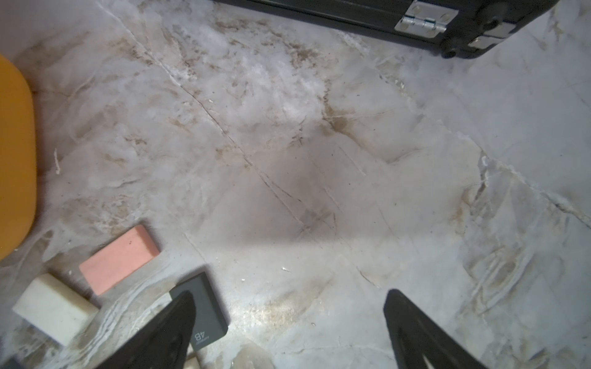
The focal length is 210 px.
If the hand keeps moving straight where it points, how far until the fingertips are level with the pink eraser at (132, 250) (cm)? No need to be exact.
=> 5 cm
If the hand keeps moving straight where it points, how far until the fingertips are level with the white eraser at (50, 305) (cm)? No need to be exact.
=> 3 cm
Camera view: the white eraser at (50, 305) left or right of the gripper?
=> left
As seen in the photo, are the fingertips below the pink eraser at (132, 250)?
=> yes
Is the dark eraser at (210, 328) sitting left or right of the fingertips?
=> left
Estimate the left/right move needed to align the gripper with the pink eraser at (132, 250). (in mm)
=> left: 113 mm
